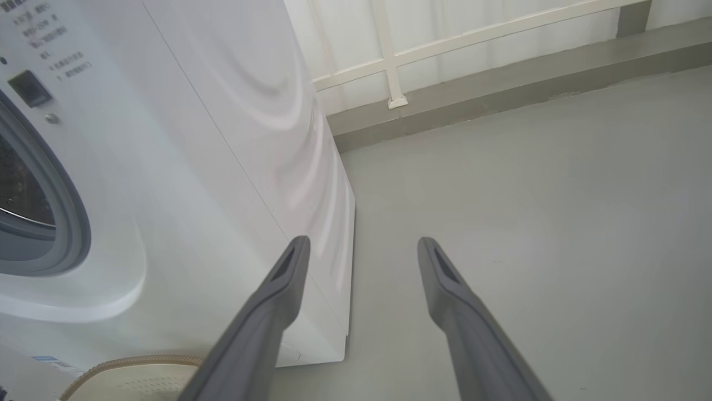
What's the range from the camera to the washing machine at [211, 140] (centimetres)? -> 22.6cm.
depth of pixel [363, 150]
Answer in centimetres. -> 102.8cm.
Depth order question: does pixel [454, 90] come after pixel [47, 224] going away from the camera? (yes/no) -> Yes.
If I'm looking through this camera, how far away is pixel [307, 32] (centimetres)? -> 96.2cm.
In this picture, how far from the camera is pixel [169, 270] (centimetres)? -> 28.5cm.
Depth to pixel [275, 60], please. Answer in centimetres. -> 39.1cm.
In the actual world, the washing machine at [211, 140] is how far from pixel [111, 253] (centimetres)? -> 20.2cm.
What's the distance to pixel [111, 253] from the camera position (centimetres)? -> 30.2cm.
